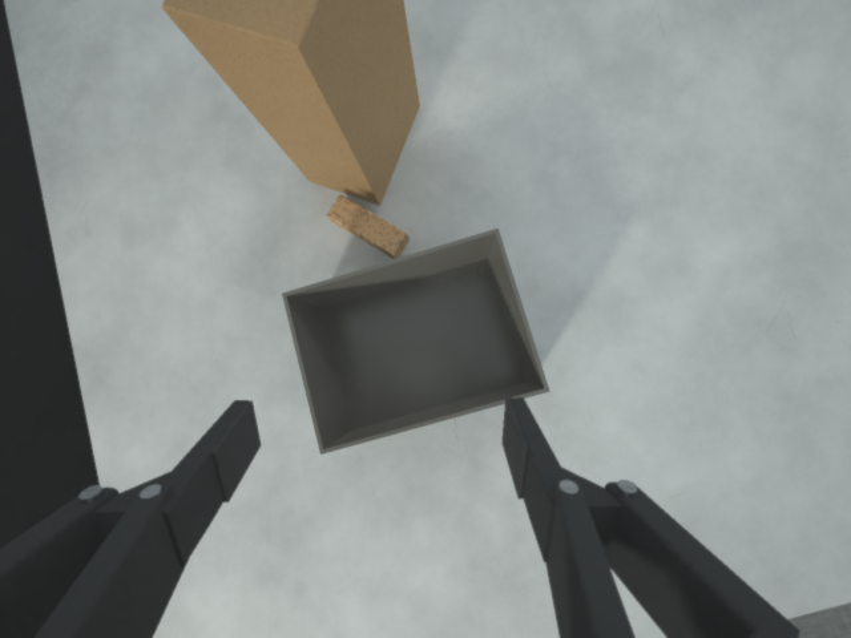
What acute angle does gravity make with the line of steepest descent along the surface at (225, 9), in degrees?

90 degrees

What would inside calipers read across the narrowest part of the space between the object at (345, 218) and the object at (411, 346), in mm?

16mm

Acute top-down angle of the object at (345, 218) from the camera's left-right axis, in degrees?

32 degrees

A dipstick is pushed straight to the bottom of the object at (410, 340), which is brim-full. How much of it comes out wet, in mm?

56mm

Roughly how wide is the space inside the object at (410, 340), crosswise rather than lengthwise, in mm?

88mm

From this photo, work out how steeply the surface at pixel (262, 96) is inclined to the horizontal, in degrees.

90 degrees

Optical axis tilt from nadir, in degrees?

7 degrees

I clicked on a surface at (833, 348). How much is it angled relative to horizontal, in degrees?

0 degrees

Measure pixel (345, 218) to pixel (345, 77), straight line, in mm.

103mm

